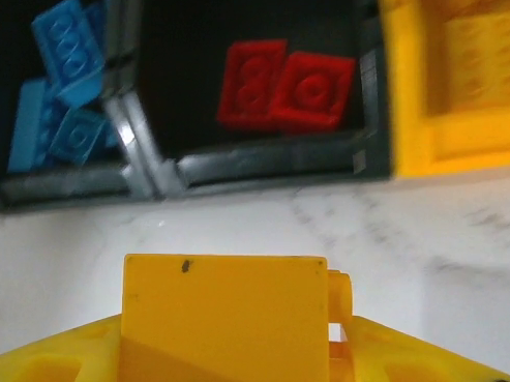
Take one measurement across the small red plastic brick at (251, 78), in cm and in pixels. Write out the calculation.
Physical size ≈ 5.3 cm
Opposite edges: (245, 129), (257, 41)
Size in the image = √((257 − 245)² + (129 − 41)²) = 89 px
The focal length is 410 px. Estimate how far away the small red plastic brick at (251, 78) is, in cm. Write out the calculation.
Distance from the camera = focal length × physical size / size in the image = 410 × 5.3 / 89 = 24.4 cm
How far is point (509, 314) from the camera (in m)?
0.185
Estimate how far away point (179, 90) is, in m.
0.231
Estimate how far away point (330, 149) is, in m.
0.190
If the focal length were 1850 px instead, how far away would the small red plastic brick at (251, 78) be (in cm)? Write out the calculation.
Distance from the camera = focal length × physical size / size in the image = 1850 × 5.3 / 89 = 110.2 cm
